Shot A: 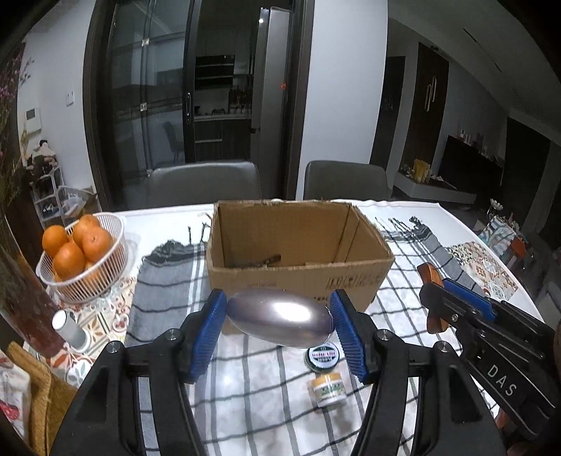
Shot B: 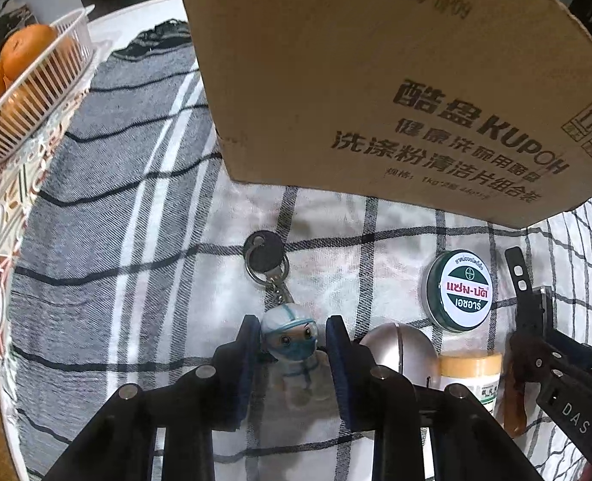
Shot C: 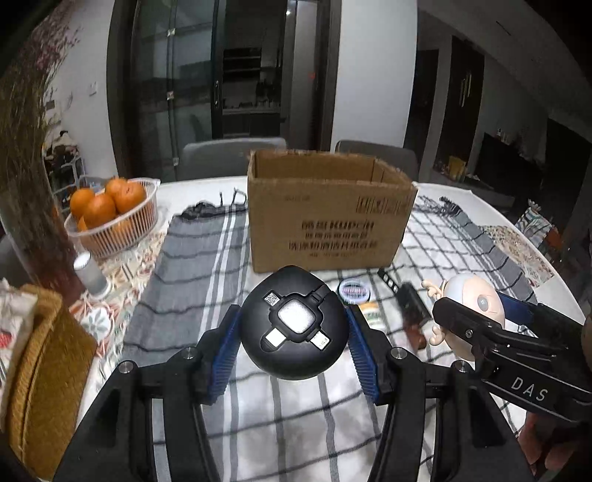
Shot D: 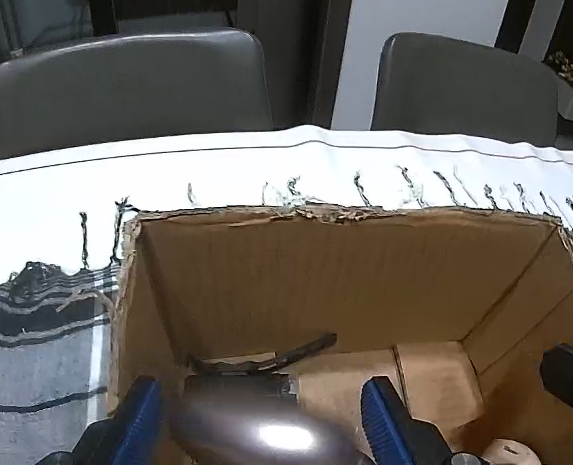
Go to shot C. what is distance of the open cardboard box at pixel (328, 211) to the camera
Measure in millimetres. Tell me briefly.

Roughly 279 millimetres from the viewpoint.

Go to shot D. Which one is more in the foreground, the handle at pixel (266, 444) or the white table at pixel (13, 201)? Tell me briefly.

Going with the handle.

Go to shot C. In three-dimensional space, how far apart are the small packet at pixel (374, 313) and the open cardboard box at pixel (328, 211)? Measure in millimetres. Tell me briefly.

Close to 136 millimetres.

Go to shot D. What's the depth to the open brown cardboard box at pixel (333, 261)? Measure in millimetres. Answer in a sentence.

That's 199 millimetres.

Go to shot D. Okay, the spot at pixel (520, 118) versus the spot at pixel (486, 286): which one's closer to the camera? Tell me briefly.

Should be the spot at pixel (486, 286).

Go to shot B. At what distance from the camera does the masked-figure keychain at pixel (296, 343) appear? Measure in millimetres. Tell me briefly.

Estimated at 104 millimetres.

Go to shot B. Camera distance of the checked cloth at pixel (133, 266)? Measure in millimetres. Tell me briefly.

134 millimetres or so.

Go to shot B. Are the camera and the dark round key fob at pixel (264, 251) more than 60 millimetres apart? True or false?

true

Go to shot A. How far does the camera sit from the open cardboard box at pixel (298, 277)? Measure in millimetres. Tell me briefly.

231 millimetres from the camera.

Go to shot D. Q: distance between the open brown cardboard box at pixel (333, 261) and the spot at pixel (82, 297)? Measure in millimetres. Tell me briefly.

219 millimetres

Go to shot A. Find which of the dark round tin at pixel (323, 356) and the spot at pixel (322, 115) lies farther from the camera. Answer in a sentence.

The spot at pixel (322, 115) is further.

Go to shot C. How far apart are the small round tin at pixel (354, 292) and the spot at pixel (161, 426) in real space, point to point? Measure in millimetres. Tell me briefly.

About 294 millimetres apart.

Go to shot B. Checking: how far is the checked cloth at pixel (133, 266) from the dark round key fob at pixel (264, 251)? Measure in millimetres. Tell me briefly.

Roughly 80 millimetres.

